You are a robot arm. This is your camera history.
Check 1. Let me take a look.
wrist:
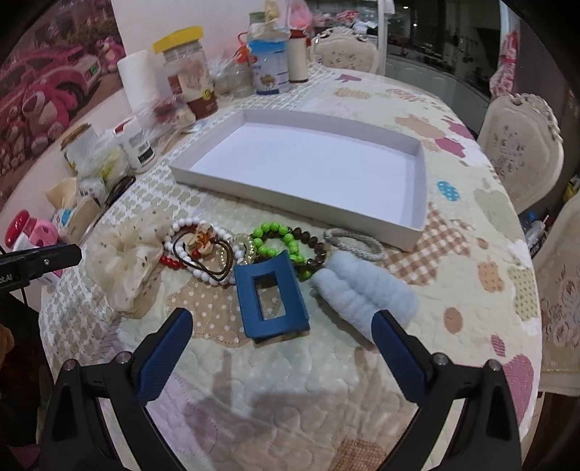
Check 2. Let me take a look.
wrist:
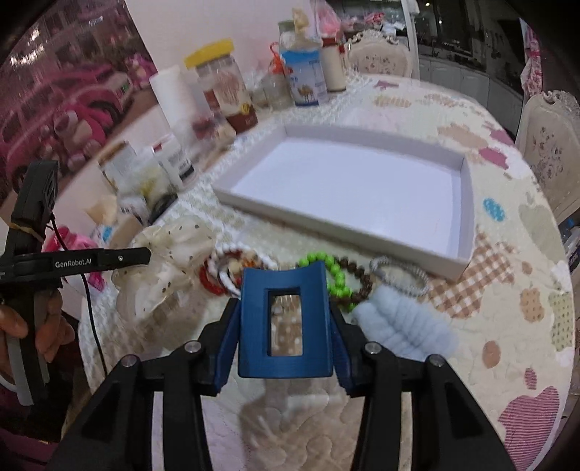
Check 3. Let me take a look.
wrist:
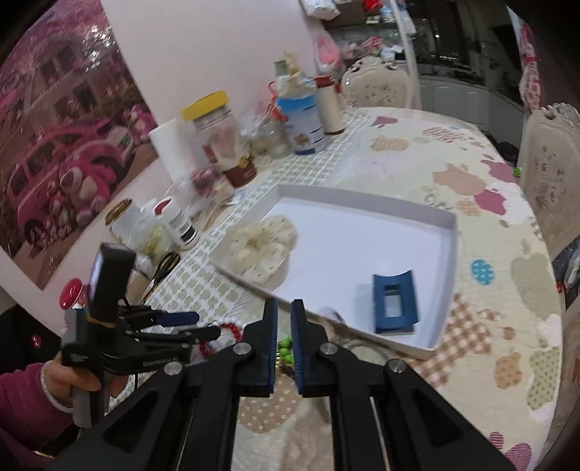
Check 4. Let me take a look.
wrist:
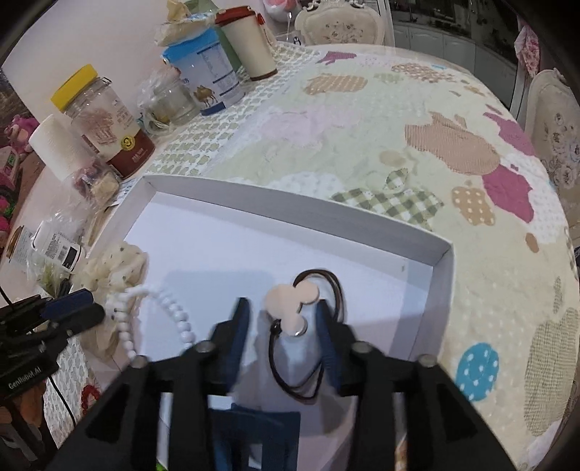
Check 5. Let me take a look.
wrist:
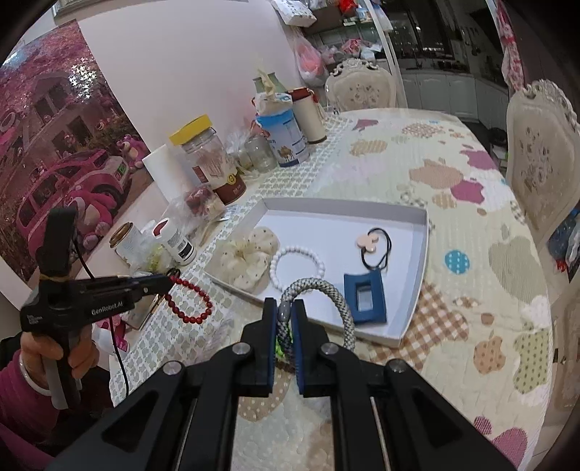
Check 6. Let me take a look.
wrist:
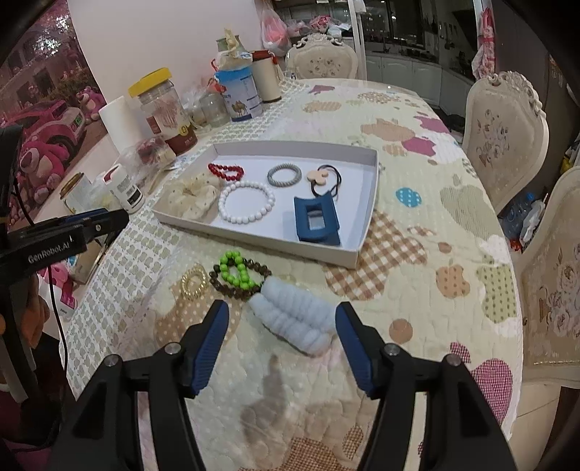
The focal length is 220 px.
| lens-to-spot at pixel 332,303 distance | 21.9 cm |
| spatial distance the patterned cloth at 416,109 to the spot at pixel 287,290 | 66.1 cm |
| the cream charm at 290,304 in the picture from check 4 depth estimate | 13.9 cm |
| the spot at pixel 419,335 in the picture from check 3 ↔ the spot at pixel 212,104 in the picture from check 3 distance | 56.4 cm |
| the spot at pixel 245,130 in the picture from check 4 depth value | 27.8 cm |
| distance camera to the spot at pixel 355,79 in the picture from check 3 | 105.2 cm |
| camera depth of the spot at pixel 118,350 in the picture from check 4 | 16.1 cm |
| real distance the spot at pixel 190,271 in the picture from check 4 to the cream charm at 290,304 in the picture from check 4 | 9.6 cm |
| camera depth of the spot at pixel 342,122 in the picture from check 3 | 60.8 cm |
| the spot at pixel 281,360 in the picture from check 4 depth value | 12.8 cm |
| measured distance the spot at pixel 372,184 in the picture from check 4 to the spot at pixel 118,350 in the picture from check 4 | 28.9 cm |
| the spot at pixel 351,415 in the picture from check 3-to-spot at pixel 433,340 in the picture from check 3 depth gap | 12.6 cm |
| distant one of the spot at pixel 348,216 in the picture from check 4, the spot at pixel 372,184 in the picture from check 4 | the spot at pixel 372,184 in the picture from check 4 |
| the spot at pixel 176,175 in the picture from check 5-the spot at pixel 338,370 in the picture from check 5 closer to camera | the spot at pixel 338,370 in the picture from check 5 |
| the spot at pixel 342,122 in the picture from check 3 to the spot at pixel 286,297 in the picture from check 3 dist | 59.6 cm |
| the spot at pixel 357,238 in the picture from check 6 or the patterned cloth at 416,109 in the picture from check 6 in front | the spot at pixel 357,238 in the picture from check 6 |
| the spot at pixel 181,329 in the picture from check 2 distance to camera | 21.7 cm |
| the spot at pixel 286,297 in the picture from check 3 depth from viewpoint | 28.6 cm |
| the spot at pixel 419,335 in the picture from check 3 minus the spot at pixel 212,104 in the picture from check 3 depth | -21.6 cm |
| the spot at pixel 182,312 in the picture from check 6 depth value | 24.5 cm |
